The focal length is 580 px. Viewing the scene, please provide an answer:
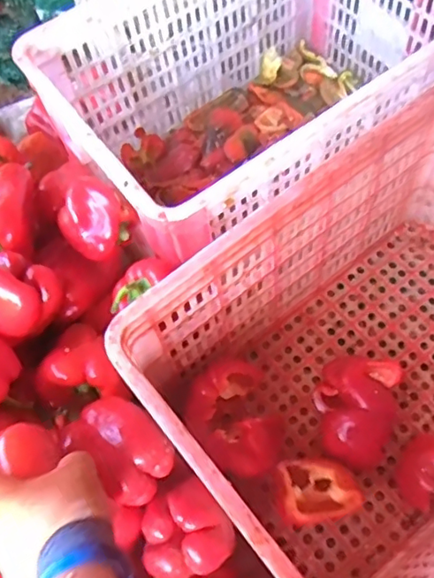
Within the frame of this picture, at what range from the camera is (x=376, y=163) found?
2.179ft

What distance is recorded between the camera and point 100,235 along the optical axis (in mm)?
656

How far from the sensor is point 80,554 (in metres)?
0.380

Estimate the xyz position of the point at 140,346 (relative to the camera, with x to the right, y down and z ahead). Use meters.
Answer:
(-0.081, 0.061, 0.622)

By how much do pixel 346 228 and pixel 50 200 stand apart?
1.239 feet

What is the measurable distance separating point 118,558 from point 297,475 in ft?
1.078

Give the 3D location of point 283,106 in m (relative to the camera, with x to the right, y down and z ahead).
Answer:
(0.110, -0.302, 0.948)

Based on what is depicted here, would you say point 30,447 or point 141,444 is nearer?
point 30,447

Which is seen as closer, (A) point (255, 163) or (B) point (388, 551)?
(A) point (255, 163)

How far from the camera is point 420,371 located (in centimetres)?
77.2

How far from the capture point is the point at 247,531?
0.450 meters

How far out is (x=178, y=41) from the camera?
0.865 metres

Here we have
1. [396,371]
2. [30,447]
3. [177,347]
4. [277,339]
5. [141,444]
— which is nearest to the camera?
[30,447]

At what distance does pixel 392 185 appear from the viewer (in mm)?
728

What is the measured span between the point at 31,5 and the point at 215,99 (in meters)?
0.394

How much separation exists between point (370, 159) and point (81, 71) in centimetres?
42.4

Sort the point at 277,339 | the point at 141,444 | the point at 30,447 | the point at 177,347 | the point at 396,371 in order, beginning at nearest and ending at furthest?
the point at 30,447 → the point at 141,444 → the point at 177,347 → the point at 396,371 → the point at 277,339

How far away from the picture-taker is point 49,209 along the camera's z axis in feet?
2.378

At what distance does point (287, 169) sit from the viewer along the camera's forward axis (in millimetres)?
672

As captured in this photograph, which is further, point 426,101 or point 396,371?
point 396,371

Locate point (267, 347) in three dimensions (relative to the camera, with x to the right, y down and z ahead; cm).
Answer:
(7.1, 8.2, 80.2)

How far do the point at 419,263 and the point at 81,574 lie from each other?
25.69 inches

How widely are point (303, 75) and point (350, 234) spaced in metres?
0.386
